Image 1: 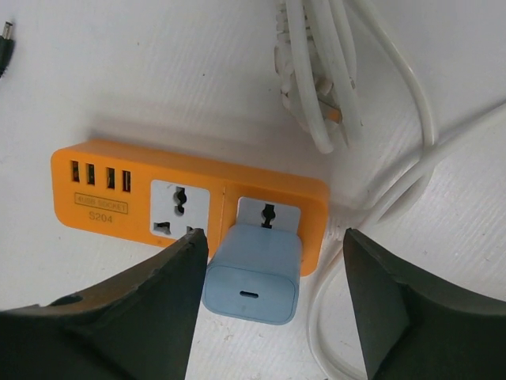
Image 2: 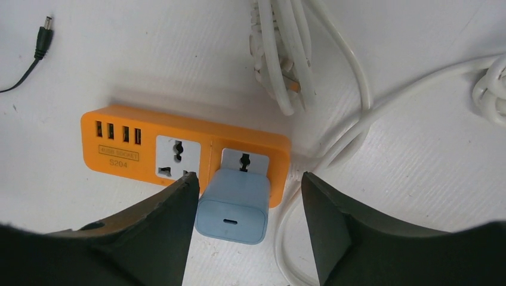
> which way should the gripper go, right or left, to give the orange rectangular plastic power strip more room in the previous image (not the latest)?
right
